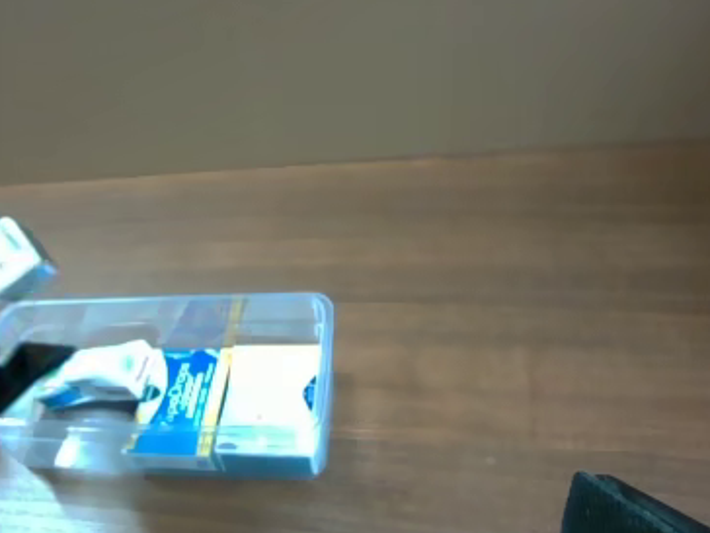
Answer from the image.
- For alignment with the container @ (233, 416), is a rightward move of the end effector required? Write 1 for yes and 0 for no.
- 0
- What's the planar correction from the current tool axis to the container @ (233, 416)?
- 3.9 cm to the left, 26.0 cm down
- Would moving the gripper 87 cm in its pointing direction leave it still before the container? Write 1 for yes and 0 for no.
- 0
